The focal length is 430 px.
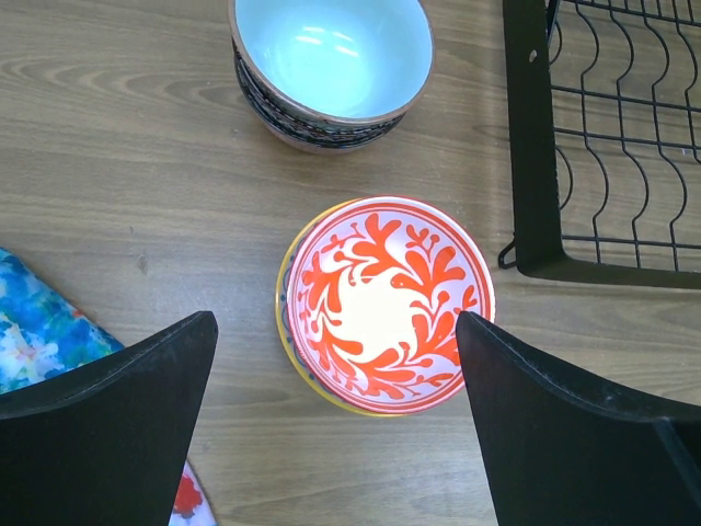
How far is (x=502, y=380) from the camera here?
0.346ft

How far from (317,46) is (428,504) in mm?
308

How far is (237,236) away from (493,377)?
0.738 feet

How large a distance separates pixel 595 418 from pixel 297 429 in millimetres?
243

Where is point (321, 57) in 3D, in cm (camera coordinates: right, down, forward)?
(-2.0, -13.2, 26.8)

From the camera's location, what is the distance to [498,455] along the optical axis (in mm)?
109

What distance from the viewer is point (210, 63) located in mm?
318

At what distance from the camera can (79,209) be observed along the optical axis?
11.03 inches

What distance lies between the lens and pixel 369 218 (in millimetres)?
244

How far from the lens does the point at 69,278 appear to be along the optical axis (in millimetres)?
271

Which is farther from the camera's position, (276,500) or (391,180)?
(391,180)

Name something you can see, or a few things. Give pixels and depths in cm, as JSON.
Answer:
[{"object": "red-patterned bowl", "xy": [382, 302], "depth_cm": 27.0}, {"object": "mint-green bowl", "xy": [329, 55], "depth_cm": 27.0}, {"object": "yellow-rimmed bowl", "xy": [285, 331], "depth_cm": 22.3}]

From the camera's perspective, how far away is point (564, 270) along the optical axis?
278 mm

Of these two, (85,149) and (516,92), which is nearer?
(85,149)

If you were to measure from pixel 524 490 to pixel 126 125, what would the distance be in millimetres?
319

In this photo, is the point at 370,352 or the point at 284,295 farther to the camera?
the point at 370,352

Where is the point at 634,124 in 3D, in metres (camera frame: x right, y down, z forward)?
(0.256, -0.131, 0.386)

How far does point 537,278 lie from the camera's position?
0.34m
